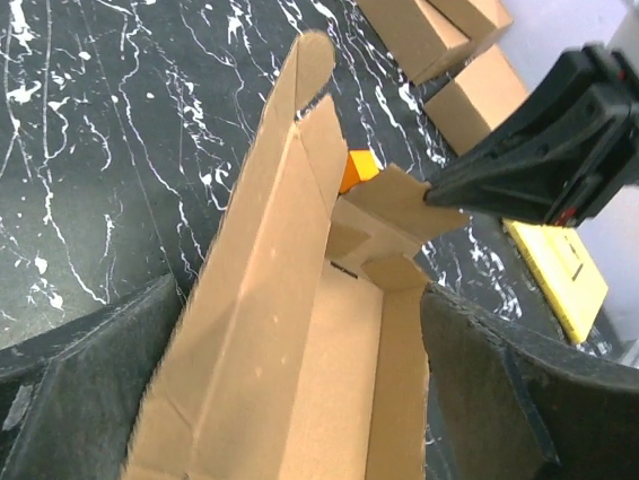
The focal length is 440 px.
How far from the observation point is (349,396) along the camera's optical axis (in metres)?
0.327

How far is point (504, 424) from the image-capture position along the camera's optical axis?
3.47 inches

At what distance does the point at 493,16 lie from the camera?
53.7 cm

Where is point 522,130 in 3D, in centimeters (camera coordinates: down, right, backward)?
(-6.8, 12.6, -27.7)

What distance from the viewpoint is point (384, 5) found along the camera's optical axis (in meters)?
0.523

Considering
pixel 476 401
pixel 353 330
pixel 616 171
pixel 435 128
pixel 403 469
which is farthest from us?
pixel 435 128

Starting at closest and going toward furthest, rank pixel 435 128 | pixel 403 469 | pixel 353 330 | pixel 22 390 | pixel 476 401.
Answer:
pixel 22 390
pixel 476 401
pixel 403 469
pixel 353 330
pixel 435 128

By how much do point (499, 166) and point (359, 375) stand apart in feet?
0.591

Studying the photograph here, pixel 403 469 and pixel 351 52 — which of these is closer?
pixel 403 469

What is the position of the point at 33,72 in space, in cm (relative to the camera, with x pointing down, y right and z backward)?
(-10.6, -18.2, -26.9)

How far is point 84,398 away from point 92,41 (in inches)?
11.79

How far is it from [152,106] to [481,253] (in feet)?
1.235

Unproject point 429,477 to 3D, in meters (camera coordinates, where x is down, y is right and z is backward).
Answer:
(0.184, 0.085, -0.347)

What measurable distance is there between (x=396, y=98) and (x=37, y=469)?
0.508m

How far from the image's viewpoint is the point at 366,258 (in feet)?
1.190

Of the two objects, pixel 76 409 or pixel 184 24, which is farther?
pixel 184 24

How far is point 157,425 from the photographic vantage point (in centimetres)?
12.0

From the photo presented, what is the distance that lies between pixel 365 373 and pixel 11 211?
26.1cm

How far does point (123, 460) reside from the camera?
0.106 m

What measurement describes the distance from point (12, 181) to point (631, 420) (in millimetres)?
287

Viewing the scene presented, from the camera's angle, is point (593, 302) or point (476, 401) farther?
point (593, 302)

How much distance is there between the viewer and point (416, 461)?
0.297m

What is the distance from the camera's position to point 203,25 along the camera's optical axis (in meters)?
0.374
